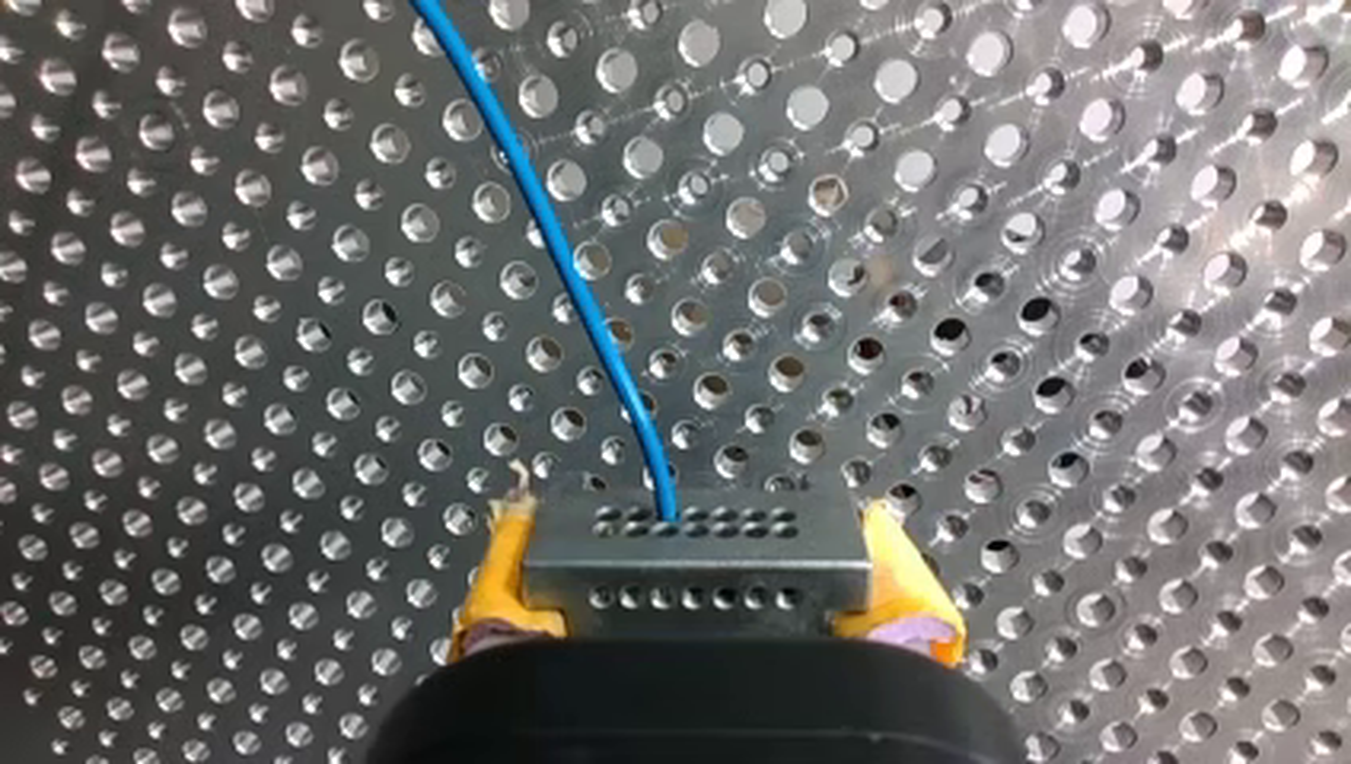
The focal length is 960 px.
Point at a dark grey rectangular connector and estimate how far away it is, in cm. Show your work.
Pixel: (744, 571)
Endpoints: (527, 563), (868, 563)
Size in pixels = 868 - 527 = 341 px
Actual size ~ 4.0 cm
Distance = focal length * actual size / size in pixels = 960 * 4.0 / 341 = 11.3 cm
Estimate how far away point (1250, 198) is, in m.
0.211
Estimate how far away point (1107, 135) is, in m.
0.211
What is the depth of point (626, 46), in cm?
22.0
